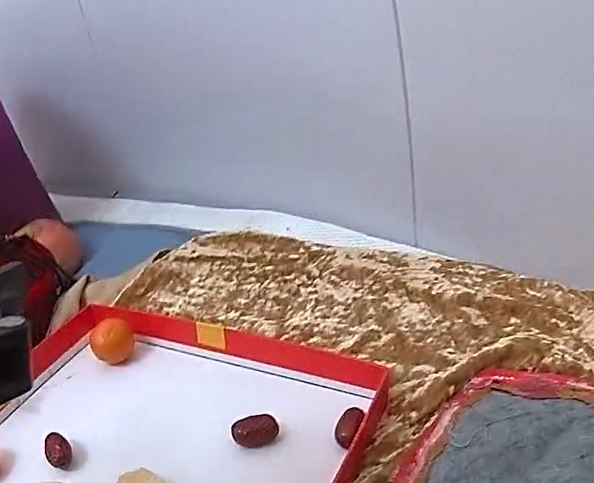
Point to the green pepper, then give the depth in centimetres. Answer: I'd need a view that shows the green pepper, and this one doesn't.
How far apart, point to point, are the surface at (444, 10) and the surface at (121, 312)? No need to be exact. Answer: approximately 35 cm
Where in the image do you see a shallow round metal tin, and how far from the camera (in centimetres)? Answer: The camera can't see the shallow round metal tin from here.
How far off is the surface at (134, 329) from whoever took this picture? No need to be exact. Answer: approximately 41 cm
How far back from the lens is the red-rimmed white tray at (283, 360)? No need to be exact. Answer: approximately 35 cm
